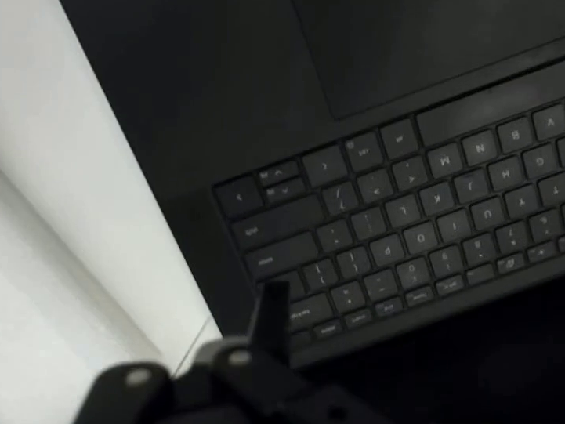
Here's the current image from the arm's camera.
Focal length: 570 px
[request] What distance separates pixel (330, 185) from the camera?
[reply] 29.3cm.
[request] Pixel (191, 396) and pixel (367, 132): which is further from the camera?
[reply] Pixel (367, 132).
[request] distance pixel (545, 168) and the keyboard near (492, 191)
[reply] 3.0cm.
